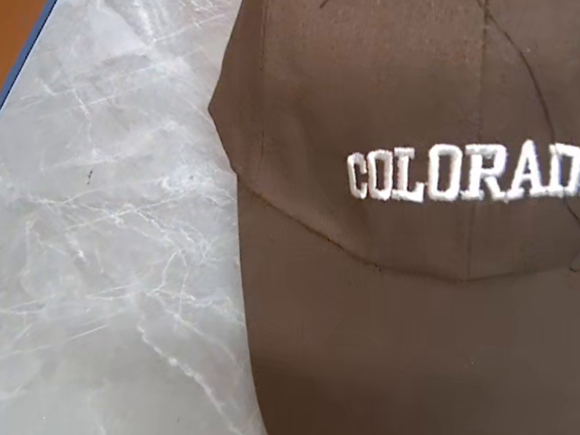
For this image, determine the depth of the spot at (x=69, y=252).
0.285 meters
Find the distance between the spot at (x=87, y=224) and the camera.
0.294 meters
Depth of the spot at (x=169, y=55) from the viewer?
0.354 meters
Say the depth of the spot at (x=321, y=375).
0.203 meters
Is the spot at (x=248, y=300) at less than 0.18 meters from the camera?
no
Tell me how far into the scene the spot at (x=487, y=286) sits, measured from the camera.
0.190 meters
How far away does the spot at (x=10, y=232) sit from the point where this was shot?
0.299 meters
